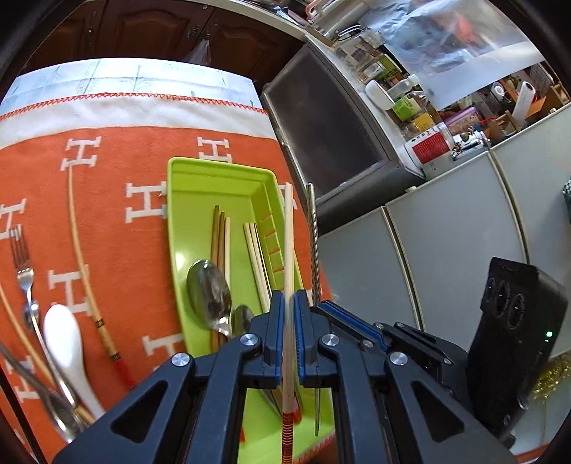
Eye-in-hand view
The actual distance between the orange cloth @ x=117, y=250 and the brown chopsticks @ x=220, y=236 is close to 10.5 centimeters.
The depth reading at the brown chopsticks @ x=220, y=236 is 21.8 centimeters.
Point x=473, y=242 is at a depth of 35.9 centimeters.
